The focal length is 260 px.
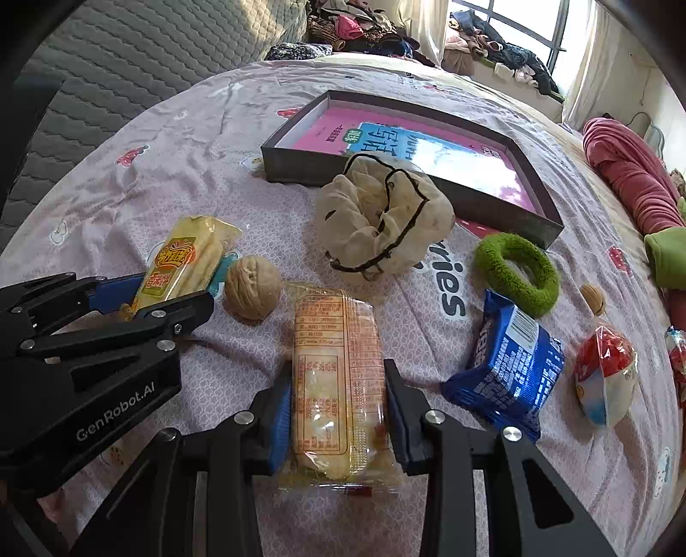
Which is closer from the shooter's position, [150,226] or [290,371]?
[290,371]

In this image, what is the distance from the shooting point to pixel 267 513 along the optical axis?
81 millimetres

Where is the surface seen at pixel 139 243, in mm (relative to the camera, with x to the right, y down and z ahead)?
(-158, -44, 159)

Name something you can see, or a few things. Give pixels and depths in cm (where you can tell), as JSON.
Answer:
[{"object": "blue biscuit packet", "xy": [506, 364], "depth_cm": 10.7}, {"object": "cream fabric scrunchie", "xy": [381, 219]}, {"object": "green fuzzy ring", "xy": [516, 274]}, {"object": "small walnut", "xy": [594, 298]}, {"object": "red-white candy packet", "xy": [604, 381]}, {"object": "grey headboard", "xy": [106, 64]}]

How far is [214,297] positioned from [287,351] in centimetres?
5.8

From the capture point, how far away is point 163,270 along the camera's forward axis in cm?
12.4

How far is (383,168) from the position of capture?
0.17m

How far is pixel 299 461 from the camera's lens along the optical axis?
82 mm

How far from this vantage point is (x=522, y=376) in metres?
0.10

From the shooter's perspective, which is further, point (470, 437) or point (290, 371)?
point (290, 371)

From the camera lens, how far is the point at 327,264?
16.6 centimetres

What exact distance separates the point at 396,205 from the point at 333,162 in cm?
8.5

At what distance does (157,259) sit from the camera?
5.08 inches

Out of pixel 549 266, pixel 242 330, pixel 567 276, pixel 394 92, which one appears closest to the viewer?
pixel 242 330

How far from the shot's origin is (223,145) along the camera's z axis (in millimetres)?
251

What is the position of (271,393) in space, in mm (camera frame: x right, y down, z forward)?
(-25, 34, 89)

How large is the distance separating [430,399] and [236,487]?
0.10m

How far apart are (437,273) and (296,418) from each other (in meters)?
0.13
